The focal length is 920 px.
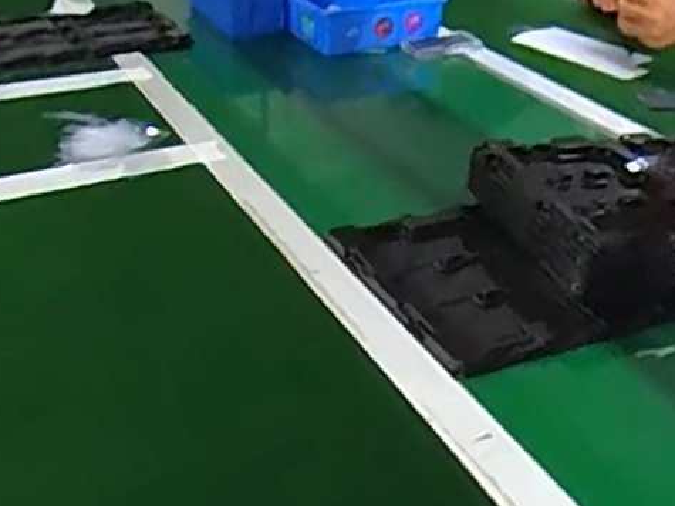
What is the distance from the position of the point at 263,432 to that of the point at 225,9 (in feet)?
2.173

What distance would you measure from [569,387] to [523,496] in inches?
6.19

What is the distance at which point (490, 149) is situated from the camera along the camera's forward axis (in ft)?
2.943

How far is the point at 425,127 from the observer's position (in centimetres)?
194.2

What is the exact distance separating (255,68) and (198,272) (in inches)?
18.27

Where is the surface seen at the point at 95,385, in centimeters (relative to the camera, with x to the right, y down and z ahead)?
(-26.9, 14.8, 101.3)

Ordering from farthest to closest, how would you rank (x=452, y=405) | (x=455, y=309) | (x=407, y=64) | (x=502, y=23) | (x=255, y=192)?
1. (x=502, y=23)
2. (x=407, y=64)
3. (x=255, y=192)
4. (x=455, y=309)
5. (x=452, y=405)

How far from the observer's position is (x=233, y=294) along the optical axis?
1.008 metres

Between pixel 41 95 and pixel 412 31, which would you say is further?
pixel 412 31

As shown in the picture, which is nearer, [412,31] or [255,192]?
[255,192]

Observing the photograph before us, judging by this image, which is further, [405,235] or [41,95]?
[41,95]

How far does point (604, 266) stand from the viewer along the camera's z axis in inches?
29.46

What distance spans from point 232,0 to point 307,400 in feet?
2.036

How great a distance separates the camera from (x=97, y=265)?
937mm

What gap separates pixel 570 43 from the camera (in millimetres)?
1308

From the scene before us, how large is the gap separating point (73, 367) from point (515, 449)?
56.9 cm

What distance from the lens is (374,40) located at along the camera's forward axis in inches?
51.31

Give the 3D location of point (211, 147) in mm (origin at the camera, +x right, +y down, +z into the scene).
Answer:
(-138, -115, 1002)

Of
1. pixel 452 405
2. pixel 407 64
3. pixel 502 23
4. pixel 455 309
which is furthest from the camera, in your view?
pixel 502 23

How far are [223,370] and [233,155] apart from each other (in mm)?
246

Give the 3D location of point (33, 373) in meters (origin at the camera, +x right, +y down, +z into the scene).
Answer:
(-0.331, 0.131, 0.988)

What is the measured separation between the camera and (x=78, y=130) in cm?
103.3

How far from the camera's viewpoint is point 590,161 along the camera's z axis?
2.876ft
